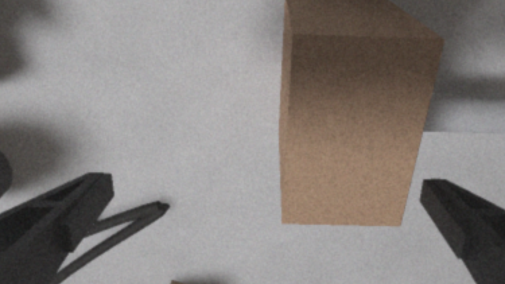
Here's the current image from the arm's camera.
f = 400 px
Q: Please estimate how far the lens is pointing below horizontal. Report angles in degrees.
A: 60
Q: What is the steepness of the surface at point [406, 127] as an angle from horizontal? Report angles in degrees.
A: 0
